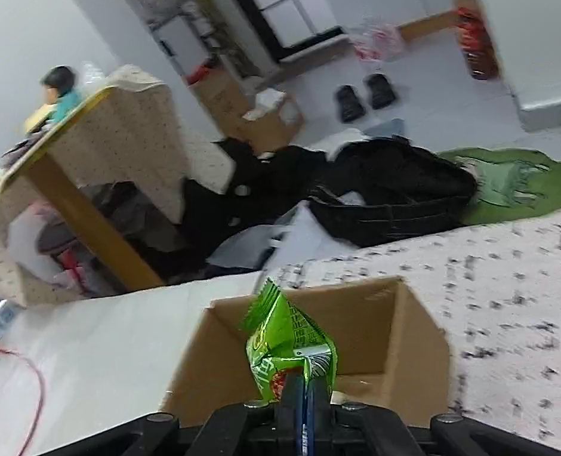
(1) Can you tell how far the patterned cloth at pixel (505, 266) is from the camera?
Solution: About 31.9 centimetres.
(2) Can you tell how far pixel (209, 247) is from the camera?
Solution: About 141.7 centimetres.
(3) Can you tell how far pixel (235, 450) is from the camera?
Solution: About 7.4 centimetres.
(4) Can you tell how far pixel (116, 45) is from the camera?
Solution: About 143.1 centimetres.
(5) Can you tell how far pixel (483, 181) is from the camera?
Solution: About 110.5 centimetres.
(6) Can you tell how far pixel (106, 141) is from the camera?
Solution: About 112.6 centimetres.
